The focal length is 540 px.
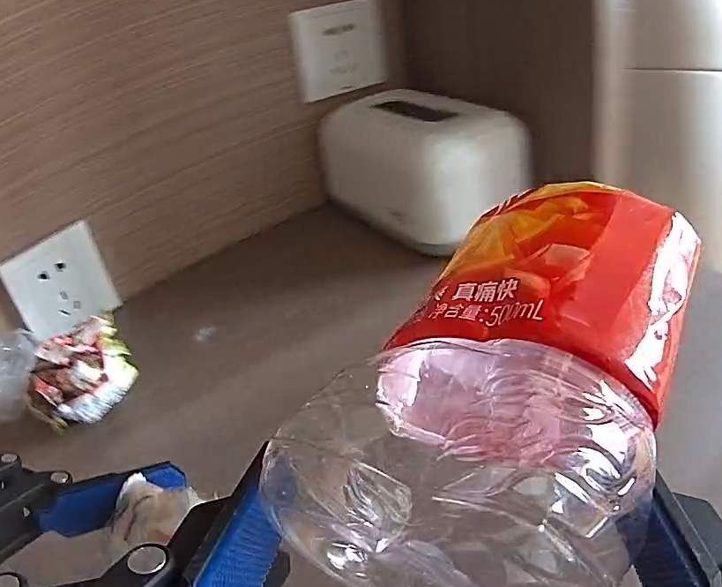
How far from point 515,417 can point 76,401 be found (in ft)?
0.98

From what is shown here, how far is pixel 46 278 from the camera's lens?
0.39 meters

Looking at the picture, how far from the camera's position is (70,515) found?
154mm

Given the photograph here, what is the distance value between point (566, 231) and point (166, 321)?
1.170 ft

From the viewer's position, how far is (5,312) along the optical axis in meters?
0.39

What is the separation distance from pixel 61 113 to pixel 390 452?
15.38 inches

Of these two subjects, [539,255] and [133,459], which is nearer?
[539,255]

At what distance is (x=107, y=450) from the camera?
0.993 ft

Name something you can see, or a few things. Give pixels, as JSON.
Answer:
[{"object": "empty clear plastic bottle", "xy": [504, 408]}]

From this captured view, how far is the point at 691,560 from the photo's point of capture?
6.4 cm

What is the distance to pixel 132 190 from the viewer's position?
1.353 ft

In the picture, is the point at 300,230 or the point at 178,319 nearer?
the point at 178,319

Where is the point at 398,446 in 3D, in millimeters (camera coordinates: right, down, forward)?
(6, 26, 90)

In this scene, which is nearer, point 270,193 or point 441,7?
point 441,7

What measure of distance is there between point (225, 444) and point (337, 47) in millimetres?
343

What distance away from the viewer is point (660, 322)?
0.329 feet

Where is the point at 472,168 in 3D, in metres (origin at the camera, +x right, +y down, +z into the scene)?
(0.077, -0.088, 0.366)

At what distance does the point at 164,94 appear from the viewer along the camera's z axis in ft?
1.29
